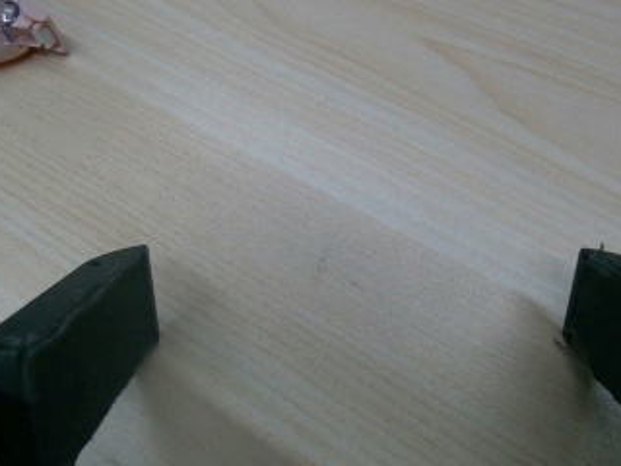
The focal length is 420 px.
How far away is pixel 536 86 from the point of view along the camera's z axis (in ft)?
0.443

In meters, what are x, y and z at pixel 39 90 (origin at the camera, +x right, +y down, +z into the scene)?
(-0.086, -0.045, 0.136)

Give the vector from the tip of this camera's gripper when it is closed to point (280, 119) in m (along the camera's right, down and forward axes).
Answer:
(-0.021, -0.041, 0.017)

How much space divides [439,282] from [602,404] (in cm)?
4.4

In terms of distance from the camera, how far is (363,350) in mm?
98

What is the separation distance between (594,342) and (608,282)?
1.3cm

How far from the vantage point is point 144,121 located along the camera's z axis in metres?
0.129

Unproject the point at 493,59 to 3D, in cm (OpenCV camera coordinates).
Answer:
(6.2, -5.9, 14.0)

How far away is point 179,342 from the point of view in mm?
99

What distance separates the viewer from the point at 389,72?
5.44 inches

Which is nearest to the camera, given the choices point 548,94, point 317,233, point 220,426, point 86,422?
point 86,422

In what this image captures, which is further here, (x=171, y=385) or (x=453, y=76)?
(x=453, y=76)

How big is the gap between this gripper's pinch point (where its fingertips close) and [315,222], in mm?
14

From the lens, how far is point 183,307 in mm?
103

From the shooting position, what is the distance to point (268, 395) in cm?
9.4

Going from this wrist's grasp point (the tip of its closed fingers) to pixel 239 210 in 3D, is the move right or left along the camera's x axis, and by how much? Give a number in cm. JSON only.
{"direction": "left", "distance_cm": 3.1}

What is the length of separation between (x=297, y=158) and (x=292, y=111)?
1.8 centimetres

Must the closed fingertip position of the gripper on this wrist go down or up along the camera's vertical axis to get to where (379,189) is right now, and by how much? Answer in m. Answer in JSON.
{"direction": "up", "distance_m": 0.019}

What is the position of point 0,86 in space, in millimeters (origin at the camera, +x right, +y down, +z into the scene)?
(-99, -47, 136)

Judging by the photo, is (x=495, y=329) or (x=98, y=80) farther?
(x=98, y=80)

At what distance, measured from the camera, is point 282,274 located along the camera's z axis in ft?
0.350

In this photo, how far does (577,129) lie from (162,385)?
0.449 ft

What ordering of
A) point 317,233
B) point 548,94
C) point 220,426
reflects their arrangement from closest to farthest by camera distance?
point 220,426
point 317,233
point 548,94

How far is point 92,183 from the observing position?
0.119 meters

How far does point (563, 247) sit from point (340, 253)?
0.059m

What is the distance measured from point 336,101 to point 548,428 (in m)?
0.104

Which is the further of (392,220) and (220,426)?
(392,220)
